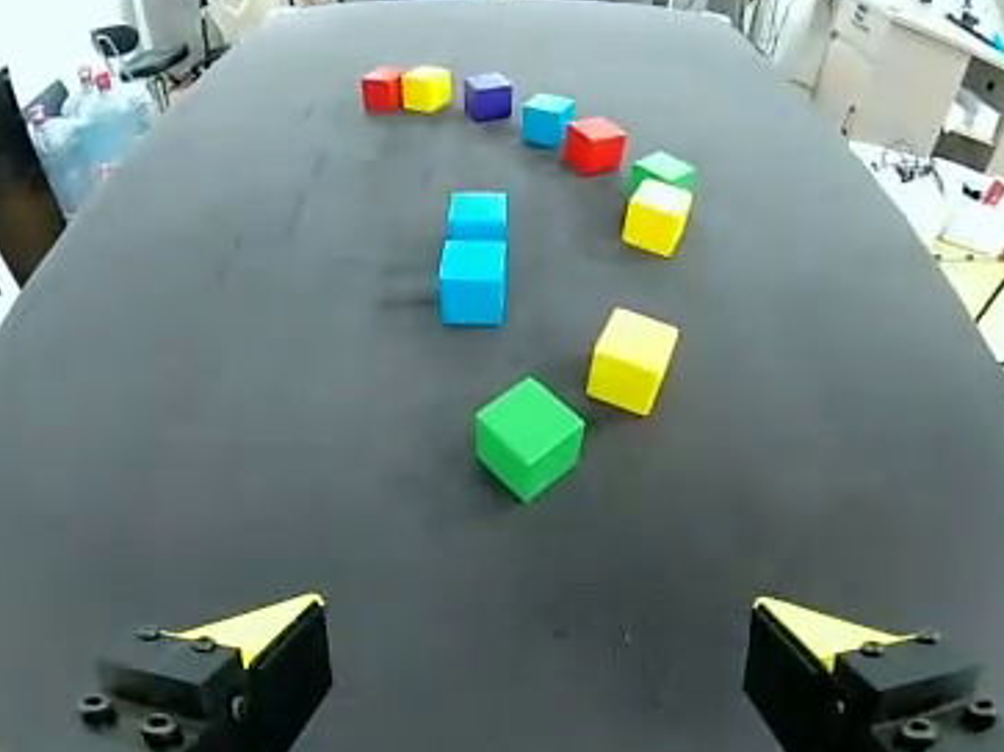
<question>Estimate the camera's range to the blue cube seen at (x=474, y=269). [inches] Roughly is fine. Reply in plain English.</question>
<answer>I'd say 11 inches.</answer>
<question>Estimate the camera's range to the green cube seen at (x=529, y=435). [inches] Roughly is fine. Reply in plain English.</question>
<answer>I'd say 9 inches.</answer>
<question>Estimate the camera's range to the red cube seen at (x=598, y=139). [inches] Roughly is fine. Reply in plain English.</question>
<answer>I'd say 14 inches.</answer>
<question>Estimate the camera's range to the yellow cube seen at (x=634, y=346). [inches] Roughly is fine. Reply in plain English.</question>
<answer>I'd say 10 inches.</answer>
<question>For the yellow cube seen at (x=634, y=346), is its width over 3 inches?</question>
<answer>no</answer>
